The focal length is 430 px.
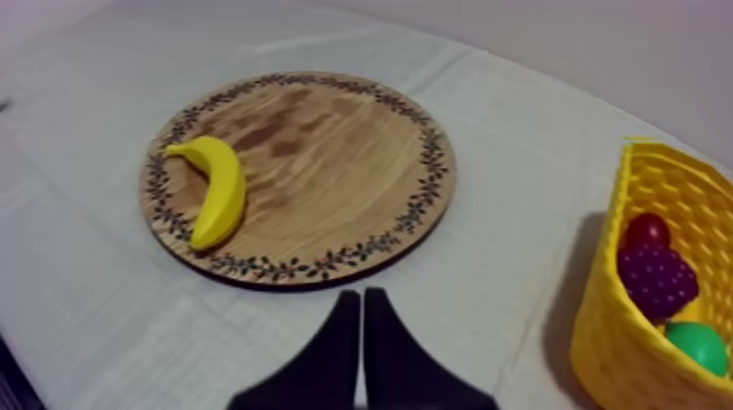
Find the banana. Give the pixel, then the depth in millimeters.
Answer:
[218,188], 309 millimeters

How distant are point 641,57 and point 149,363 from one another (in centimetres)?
66.9

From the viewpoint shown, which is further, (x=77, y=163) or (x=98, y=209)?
(x=77, y=163)

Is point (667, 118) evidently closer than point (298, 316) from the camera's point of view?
No

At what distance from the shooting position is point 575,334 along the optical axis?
265 millimetres

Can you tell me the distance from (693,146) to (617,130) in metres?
0.149

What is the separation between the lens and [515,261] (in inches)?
13.20

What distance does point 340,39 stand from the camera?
0.587 metres

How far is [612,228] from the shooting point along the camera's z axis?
0.230m

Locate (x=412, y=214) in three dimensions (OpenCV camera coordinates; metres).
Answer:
(0.028, 0.006, 0.344)

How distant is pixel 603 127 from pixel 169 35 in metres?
0.663

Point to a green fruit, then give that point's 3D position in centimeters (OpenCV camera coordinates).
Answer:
[698, 345], at (21.9, 9.5, 21.7)

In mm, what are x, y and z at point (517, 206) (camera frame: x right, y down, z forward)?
(130, 0, 380)

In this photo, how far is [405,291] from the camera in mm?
308

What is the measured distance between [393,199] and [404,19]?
1.373 feet

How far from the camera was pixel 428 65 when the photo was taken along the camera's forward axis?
549 millimetres

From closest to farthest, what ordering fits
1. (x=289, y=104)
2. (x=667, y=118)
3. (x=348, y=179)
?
(x=348, y=179) → (x=289, y=104) → (x=667, y=118)

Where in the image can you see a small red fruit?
[647, 229]

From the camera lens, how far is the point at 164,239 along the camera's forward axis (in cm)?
30.6

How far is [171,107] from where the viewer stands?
0.445 m
